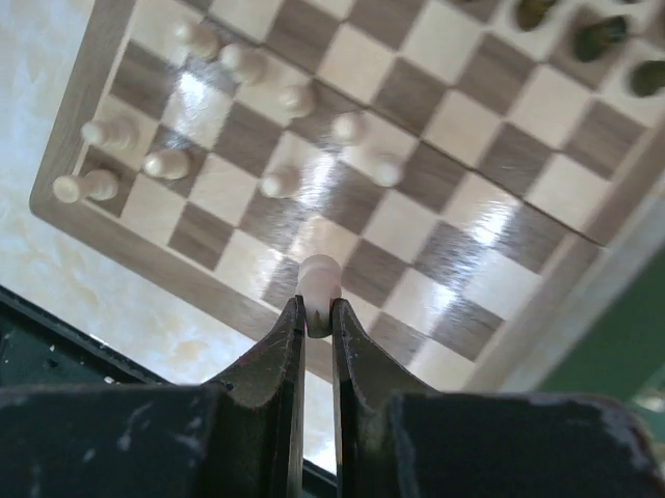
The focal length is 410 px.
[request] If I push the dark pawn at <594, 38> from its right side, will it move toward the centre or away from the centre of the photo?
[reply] Toward the centre
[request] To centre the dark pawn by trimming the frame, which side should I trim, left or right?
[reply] Left
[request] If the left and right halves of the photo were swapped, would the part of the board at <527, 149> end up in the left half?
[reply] Yes
